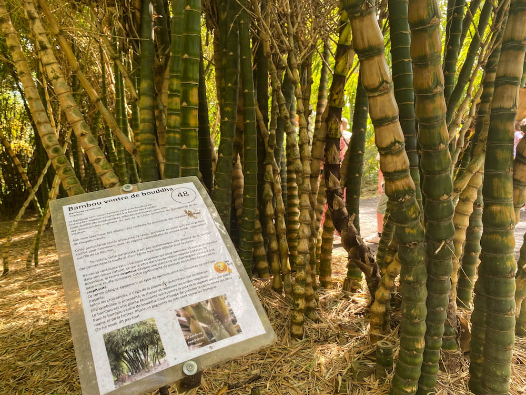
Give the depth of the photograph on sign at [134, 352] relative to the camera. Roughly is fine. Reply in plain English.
The photograph on sign at [134, 352] is at a depth of 68 centimetres.

